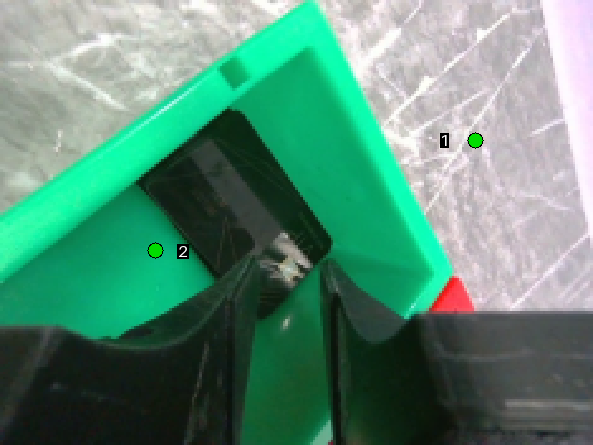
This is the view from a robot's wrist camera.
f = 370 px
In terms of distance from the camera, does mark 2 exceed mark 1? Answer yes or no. No
